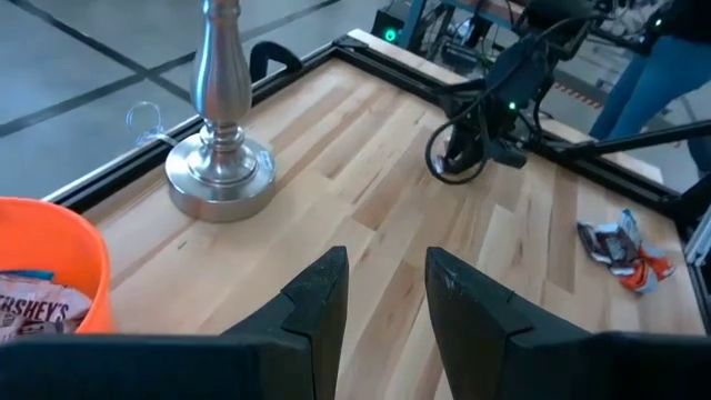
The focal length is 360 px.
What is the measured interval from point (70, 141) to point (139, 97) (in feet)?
1.493

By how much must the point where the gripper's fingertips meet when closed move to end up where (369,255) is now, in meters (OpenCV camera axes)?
(0.004, 0.044, 0.328)

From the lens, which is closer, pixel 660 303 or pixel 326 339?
pixel 326 339

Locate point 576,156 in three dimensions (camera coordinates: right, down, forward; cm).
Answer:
(41.2, -8.8, 67.4)

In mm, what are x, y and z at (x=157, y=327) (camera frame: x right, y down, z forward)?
(-182, 113, 324)

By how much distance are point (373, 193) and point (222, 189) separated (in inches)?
8.05

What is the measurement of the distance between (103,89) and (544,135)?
2148mm

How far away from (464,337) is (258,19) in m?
3.296

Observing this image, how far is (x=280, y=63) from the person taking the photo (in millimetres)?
675

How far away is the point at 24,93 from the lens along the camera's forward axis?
1739 mm

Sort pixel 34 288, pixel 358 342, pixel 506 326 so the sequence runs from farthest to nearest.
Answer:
pixel 358 342 → pixel 34 288 → pixel 506 326

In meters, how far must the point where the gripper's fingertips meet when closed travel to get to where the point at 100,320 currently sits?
0.223

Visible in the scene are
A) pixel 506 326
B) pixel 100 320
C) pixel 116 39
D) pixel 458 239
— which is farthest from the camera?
pixel 116 39

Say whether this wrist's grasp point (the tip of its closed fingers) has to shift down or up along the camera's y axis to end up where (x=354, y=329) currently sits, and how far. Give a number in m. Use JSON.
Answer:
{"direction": "down", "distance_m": 0.111}

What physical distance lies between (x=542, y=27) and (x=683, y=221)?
47.4 cm

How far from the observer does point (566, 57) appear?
43.6 cm

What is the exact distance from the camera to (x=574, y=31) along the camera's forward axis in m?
0.434

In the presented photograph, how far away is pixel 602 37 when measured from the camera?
1544mm

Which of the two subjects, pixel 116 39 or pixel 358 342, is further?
pixel 116 39

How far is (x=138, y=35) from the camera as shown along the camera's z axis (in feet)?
7.706

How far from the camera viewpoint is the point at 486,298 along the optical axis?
0.235ft

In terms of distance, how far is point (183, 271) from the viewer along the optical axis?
0.367 m

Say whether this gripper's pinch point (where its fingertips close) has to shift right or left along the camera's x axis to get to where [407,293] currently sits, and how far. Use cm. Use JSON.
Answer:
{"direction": "right", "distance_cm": 4.7}

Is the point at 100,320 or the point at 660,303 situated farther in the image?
the point at 660,303

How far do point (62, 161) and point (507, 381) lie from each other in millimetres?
1949

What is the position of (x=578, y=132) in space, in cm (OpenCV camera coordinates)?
(48.7, -15.5, 78.8)

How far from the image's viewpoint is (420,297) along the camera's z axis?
16.29 inches
